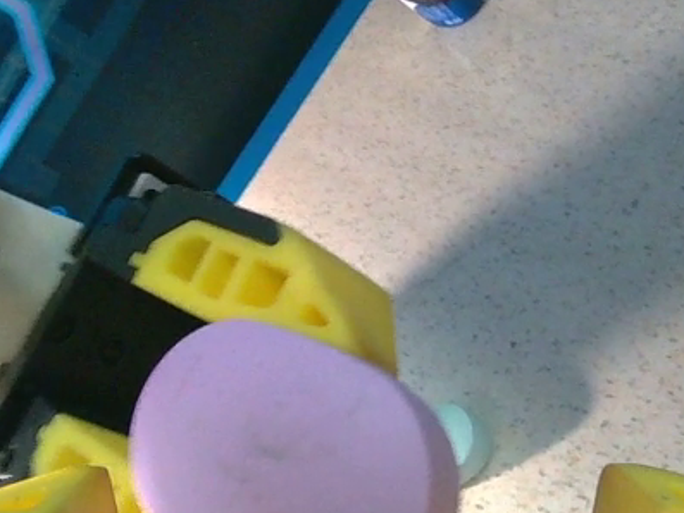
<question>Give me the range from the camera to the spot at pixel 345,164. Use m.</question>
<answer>0.594</answer>
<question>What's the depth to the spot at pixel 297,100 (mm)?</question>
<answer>723</answer>
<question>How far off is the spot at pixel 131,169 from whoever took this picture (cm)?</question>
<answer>18.8</answer>
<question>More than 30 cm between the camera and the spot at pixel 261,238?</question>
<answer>nope</answer>
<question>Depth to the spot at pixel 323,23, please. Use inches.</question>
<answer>29.5</answer>
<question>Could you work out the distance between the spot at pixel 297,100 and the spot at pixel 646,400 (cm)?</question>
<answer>50.1</answer>
